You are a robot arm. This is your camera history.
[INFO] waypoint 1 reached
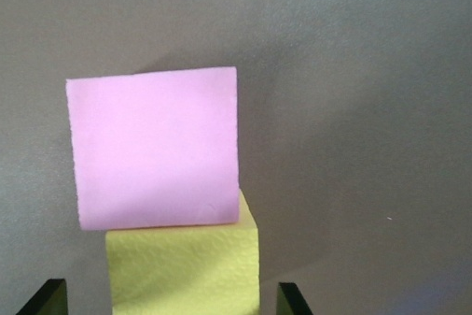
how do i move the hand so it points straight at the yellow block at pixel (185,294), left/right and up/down 0.6 centimeters to the right and 1.3 centimeters up
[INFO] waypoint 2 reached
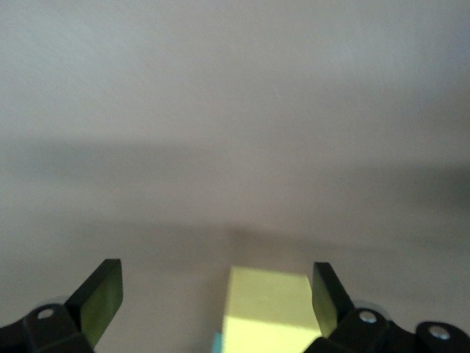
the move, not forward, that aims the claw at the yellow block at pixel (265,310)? 2.7 centimeters to the right and 4.0 centimeters down
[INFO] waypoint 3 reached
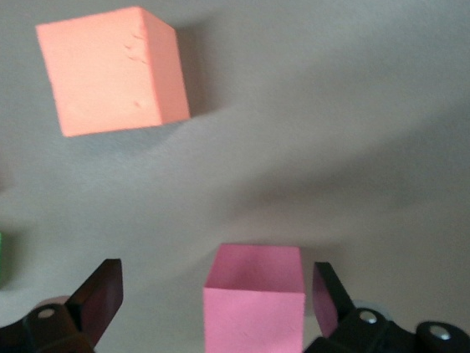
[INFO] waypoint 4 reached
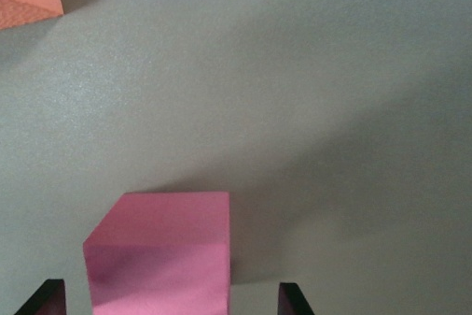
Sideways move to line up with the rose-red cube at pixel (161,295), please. 0.4 centimeters to the left
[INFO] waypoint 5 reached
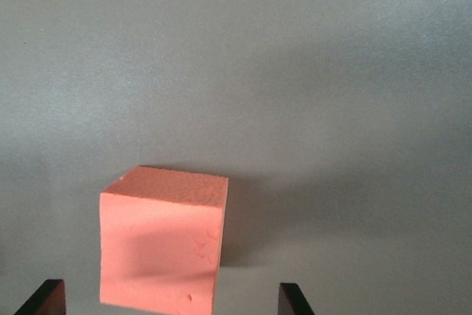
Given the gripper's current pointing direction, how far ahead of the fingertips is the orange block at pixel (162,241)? 1.4 centimeters
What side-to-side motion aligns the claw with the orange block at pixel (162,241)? 0.5 centimeters to the left
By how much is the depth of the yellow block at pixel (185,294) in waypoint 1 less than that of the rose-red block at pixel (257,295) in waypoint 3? 4.8 centimeters
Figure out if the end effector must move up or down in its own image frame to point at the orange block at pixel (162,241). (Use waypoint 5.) up
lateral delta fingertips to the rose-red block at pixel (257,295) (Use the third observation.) 2.1 centimeters to the right
